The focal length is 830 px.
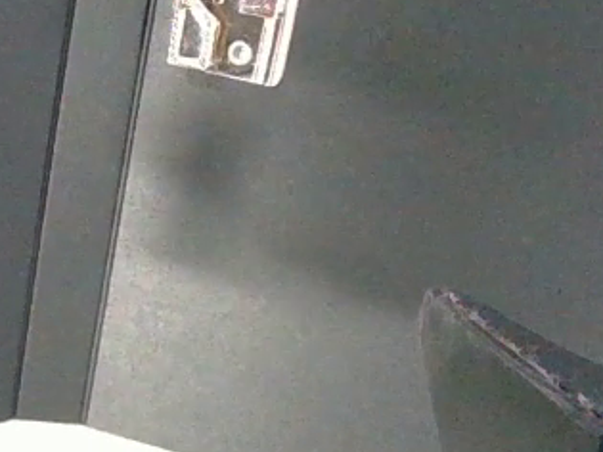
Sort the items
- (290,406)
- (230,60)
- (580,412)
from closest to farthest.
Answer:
(580,412)
(230,60)
(290,406)

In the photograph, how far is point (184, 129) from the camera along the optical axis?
20.8 cm

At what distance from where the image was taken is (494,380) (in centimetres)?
11.6

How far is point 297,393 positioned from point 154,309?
44 mm

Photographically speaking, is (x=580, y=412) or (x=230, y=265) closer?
(x=580, y=412)

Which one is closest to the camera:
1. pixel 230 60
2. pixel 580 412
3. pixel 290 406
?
pixel 580 412

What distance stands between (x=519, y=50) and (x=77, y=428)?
6.12 inches

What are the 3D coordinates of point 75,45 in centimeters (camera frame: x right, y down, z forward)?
(-5.7, -4.6, 20.3)

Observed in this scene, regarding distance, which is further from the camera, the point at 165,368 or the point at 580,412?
the point at 165,368

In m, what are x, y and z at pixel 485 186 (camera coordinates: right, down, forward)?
(0.043, -0.010, 0.205)

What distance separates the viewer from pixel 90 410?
0.223 meters

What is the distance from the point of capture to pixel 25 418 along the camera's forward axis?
0.746 feet

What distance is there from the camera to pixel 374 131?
0.203m

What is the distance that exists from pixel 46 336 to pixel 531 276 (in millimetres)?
127

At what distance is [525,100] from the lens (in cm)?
20.1

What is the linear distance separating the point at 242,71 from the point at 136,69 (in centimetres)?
2.7

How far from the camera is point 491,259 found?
0.690 ft

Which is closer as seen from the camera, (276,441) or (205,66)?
(205,66)

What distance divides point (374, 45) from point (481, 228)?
0.052 m

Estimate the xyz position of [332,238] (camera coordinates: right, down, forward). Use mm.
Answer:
(7, 3, 211)

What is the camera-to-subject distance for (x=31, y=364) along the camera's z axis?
222 mm

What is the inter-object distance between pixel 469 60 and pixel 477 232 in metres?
0.042

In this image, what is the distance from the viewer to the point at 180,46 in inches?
7.95
